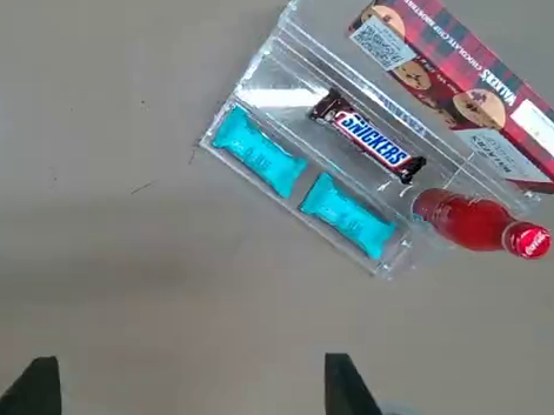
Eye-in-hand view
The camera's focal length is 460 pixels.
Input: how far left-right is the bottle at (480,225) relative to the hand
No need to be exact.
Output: 24 centimeters to the right.
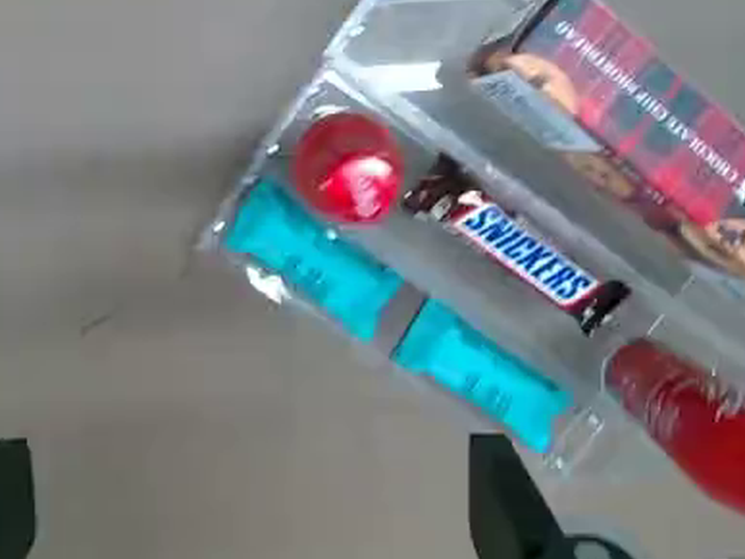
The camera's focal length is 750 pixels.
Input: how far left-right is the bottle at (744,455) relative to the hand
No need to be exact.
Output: 21 centimeters to the right.
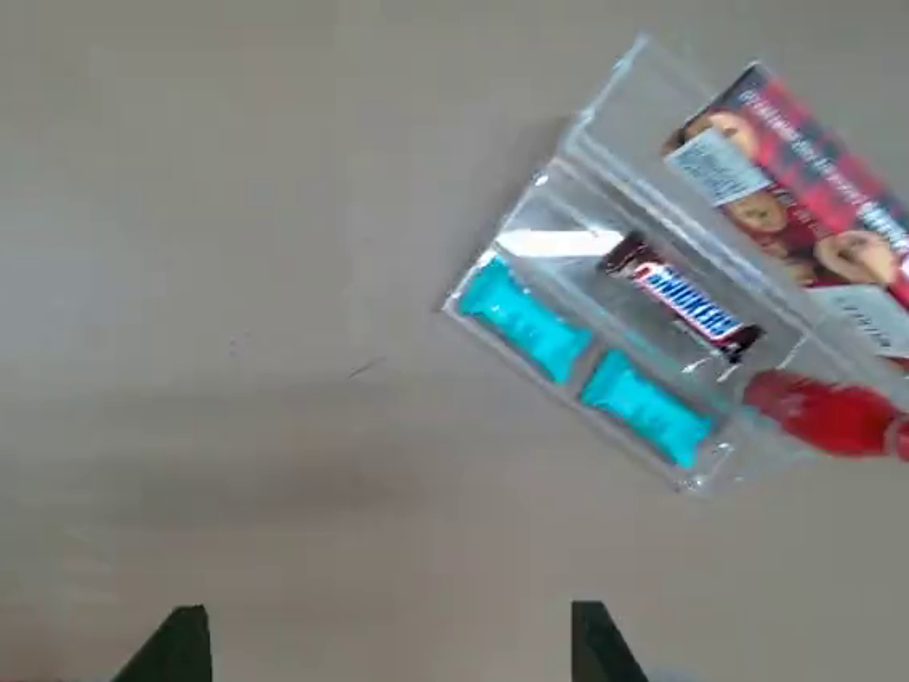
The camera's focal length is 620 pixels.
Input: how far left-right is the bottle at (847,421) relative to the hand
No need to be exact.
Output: 28 centimeters to the right.
